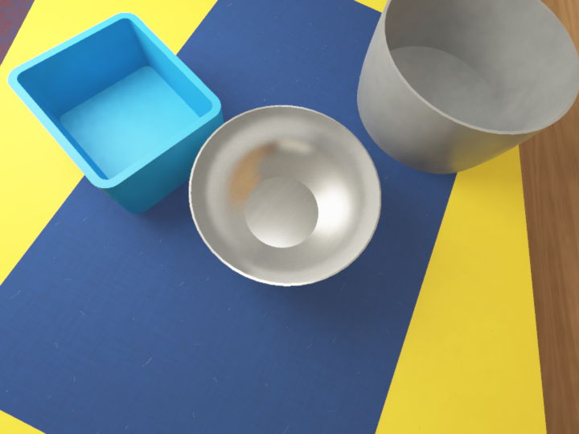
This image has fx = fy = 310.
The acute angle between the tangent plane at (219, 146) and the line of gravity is 12°.
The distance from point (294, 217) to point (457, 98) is 0.305 m.
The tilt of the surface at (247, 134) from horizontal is 69°.
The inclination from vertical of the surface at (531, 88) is 3°.
